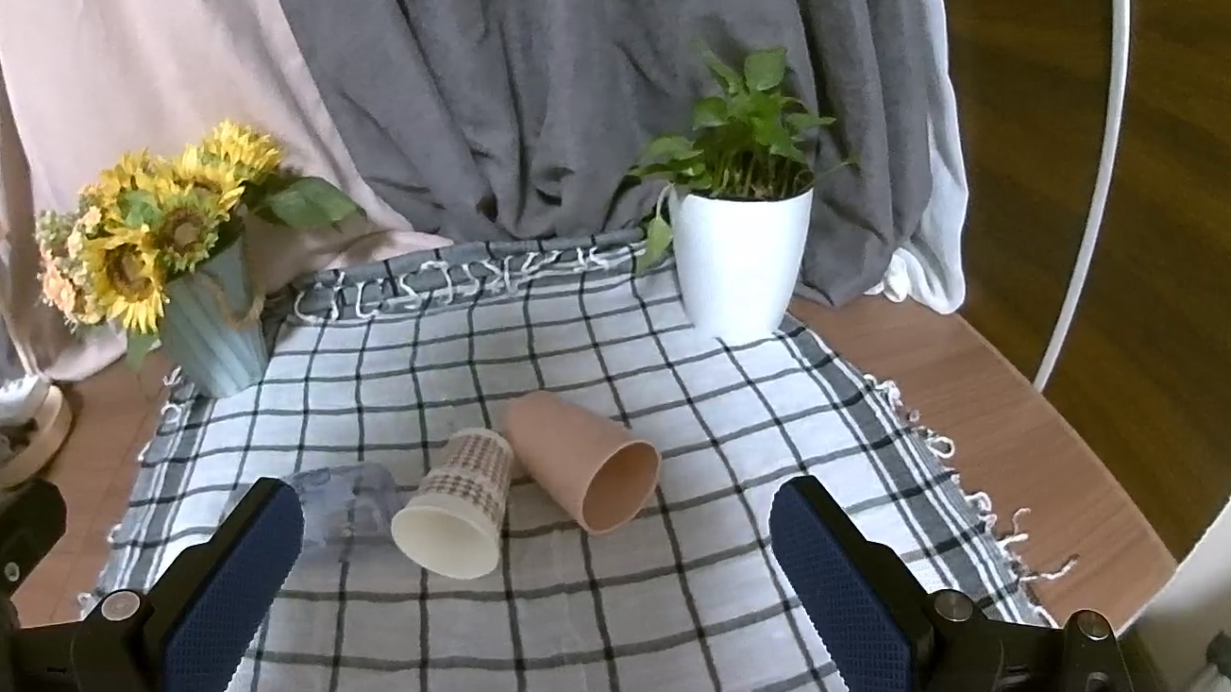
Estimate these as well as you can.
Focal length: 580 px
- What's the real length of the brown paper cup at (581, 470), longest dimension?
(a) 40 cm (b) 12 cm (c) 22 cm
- b
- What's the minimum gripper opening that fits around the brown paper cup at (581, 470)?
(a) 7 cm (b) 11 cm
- a
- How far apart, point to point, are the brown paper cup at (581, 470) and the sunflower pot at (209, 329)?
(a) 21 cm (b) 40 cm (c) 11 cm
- b
